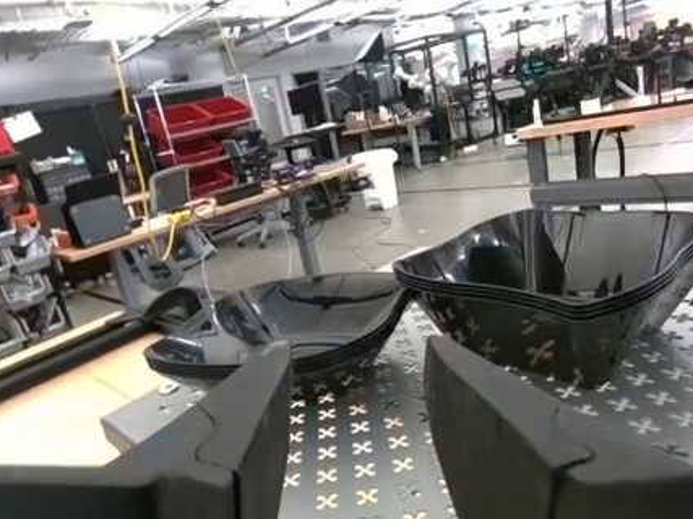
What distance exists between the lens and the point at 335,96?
18.654 ft

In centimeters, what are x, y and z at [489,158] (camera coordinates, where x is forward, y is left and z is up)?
(651.7, -170.2, 121.9)

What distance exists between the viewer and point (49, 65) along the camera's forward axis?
15.963ft

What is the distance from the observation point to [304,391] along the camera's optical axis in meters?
0.188

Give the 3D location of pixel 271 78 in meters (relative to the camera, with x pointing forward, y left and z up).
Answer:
(5.616, 0.808, 1.935)

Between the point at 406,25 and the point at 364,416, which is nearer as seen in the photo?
the point at 364,416

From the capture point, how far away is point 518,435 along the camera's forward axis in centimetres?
6.9

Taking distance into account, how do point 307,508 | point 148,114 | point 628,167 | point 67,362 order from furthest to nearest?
1. point 148,114
2. point 628,167
3. point 67,362
4. point 307,508

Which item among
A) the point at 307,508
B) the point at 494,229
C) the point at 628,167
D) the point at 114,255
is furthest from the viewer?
the point at 628,167

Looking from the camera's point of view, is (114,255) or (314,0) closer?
(114,255)

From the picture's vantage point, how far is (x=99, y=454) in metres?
0.471

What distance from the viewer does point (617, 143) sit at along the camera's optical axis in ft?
10.092

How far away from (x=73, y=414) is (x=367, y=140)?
567.0 centimetres

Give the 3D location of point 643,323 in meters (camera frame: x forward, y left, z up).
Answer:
(0.168, -0.090, -0.020)

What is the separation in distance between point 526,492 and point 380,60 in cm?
600.9

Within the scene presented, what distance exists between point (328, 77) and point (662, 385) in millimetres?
5854

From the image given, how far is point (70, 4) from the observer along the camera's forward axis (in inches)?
185.81

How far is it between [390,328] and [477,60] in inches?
235.88

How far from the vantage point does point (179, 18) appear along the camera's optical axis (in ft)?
16.719

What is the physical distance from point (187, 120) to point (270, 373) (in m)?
5.873

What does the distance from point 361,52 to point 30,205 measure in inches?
169.03

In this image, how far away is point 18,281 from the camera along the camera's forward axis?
7.013 ft

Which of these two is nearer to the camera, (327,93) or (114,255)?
(114,255)
